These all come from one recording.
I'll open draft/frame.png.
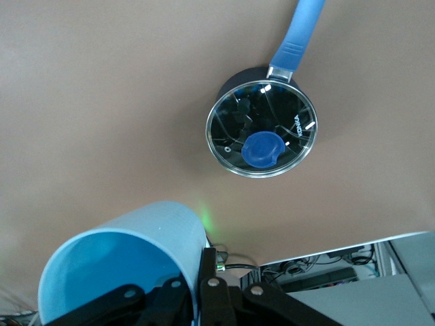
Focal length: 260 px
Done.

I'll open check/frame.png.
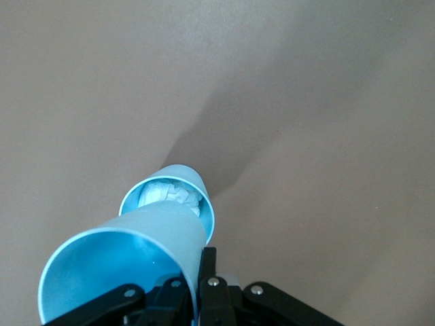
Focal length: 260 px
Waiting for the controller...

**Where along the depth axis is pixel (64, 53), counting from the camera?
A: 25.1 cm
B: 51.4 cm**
A

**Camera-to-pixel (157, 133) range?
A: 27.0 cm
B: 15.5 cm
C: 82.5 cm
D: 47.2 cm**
A

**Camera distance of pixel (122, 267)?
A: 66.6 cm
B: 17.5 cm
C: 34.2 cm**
B

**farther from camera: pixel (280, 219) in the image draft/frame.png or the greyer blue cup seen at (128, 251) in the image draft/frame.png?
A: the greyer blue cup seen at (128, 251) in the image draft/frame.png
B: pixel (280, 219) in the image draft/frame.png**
B

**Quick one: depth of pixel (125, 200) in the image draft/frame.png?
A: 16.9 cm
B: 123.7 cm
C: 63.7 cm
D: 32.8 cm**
C

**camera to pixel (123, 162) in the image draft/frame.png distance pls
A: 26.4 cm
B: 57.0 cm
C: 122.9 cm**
B

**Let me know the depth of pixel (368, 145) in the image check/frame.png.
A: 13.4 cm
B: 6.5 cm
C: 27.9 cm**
C

